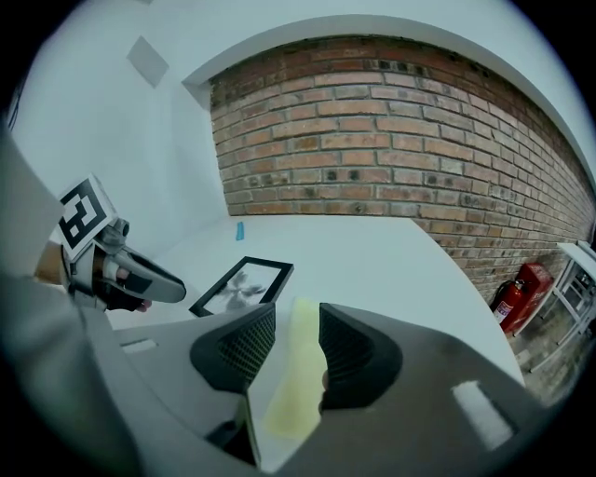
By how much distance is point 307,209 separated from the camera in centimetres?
53.9

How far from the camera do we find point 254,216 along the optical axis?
60.0 centimetres

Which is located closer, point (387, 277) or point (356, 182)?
point (387, 277)

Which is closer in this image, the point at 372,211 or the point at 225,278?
the point at 225,278

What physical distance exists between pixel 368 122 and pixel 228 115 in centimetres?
55.4

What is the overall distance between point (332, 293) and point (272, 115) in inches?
23.48

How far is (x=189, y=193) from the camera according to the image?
46.5cm

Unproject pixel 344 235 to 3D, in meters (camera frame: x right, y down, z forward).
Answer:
(0.127, -0.001, 0.362)

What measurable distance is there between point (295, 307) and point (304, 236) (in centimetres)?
22.3

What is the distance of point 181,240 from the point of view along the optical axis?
1.463 ft

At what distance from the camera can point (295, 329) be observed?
0.150 metres

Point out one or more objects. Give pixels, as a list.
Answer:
- cloth (292, 373)

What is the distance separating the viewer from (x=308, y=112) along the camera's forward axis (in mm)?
388

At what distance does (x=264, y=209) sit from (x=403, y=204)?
0.552m

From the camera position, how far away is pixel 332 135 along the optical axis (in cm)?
40.4

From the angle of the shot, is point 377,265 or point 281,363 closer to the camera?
point 281,363

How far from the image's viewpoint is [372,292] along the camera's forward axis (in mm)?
186

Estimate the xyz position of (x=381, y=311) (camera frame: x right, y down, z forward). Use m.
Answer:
(0.112, 0.101, 0.154)
